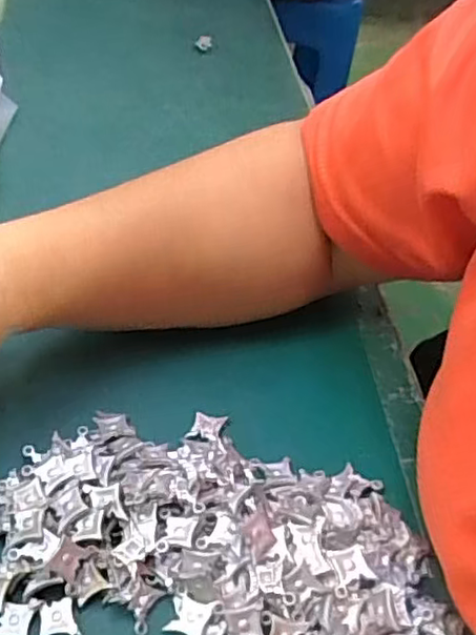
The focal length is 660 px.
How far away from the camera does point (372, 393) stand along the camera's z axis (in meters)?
0.34

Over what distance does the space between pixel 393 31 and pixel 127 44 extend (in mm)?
1847

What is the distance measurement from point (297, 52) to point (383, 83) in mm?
1096

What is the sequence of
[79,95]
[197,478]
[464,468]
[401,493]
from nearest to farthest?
[464,468] < [197,478] < [401,493] < [79,95]

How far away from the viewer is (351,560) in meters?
0.26

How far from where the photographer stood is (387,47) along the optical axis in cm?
219.2

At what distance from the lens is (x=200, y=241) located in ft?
0.98

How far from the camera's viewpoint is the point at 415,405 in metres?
0.34

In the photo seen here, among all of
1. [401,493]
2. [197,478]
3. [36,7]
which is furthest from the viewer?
[36,7]

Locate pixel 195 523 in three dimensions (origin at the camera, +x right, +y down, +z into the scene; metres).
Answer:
(-0.017, 0.080, 0.256)

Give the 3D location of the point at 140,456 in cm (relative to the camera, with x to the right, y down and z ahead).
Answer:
(-4.2, 6.0, 28.0)

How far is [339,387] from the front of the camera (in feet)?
1.13

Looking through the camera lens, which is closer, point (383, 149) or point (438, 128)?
point (438, 128)

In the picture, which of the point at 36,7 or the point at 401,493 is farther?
the point at 36,7

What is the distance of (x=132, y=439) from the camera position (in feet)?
0.93

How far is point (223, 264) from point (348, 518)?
12.3cm

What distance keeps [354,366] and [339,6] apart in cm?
110.4

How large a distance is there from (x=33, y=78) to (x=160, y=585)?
1.266 ft

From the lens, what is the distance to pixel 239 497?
27.0 centimetres

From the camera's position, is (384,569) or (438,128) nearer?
(438,128)

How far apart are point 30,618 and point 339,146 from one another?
227mm

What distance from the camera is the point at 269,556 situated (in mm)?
256

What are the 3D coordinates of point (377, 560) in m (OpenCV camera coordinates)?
(0.054, 0.097, 0.269)
